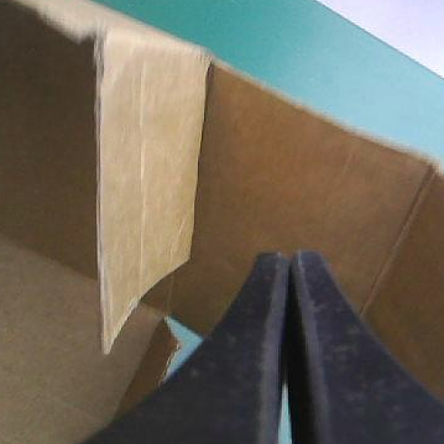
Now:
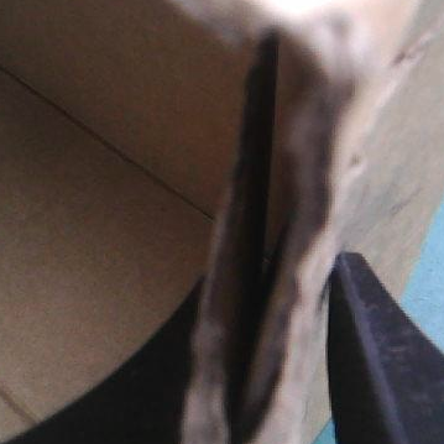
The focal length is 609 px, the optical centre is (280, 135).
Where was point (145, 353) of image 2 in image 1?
on the gripper
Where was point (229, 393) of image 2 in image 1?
on the gripper
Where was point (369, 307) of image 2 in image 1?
on the gripper
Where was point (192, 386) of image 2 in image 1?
on the gripper
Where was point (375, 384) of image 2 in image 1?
on the gripper
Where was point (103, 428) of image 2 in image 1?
on the gripper
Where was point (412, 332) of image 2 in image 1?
on the gripper
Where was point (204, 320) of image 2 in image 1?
on the gripper
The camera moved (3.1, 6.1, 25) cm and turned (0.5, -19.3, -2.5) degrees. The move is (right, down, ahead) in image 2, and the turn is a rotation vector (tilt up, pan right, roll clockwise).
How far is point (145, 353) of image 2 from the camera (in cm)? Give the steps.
In image 1: it moves with the camera, so can't triangulate
Depth ≈ 8.2 cm
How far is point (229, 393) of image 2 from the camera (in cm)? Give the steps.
In image 1: it moves with the camera, so can't triangulate
Depth ≈ 9.3 cm
